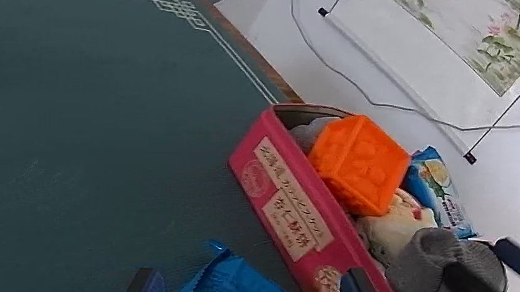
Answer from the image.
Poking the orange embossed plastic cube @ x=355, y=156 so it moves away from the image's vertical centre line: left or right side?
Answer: Left.
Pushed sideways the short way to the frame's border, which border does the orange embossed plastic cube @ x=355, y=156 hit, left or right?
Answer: Right.
